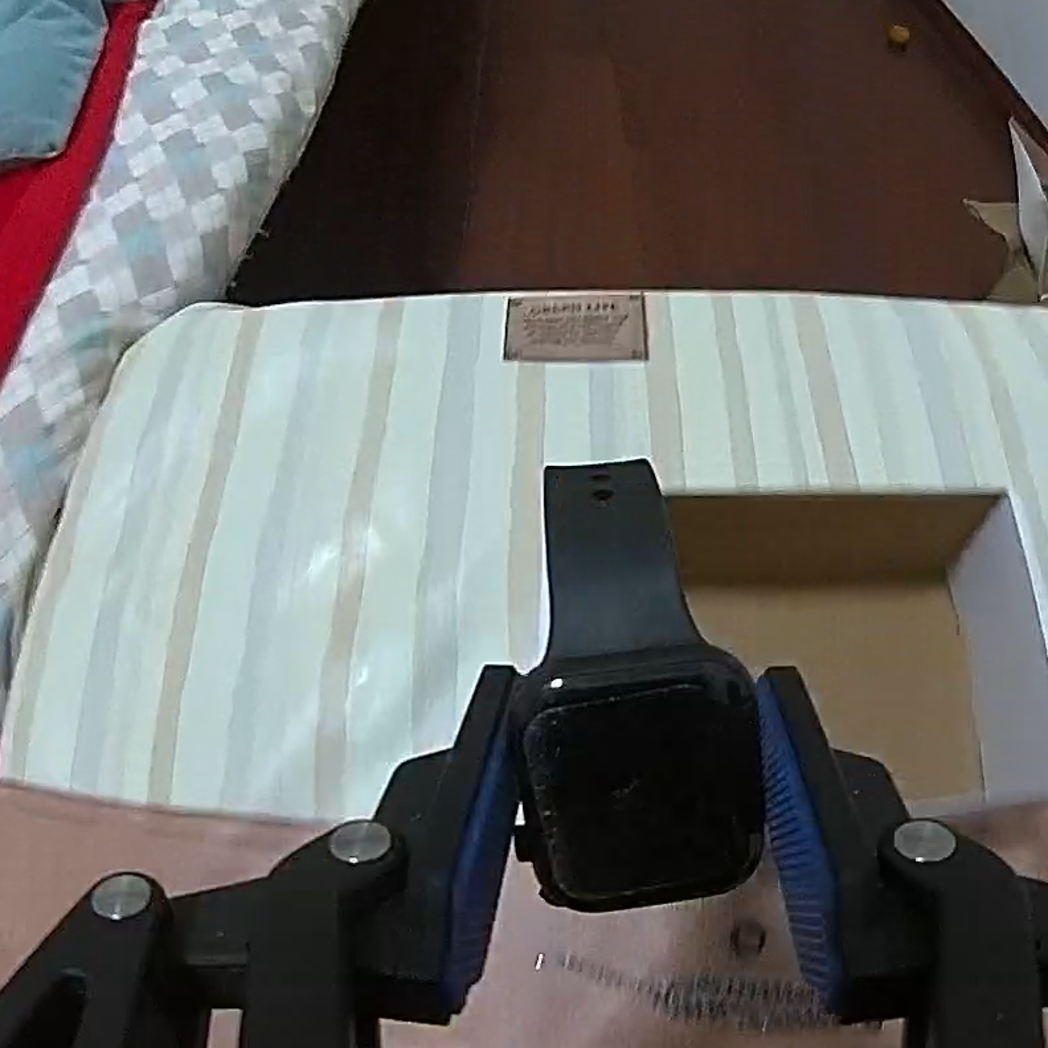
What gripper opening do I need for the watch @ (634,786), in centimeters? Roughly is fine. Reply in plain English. To fit around the watch @ (634,786), the fingers should spread 3 cm.
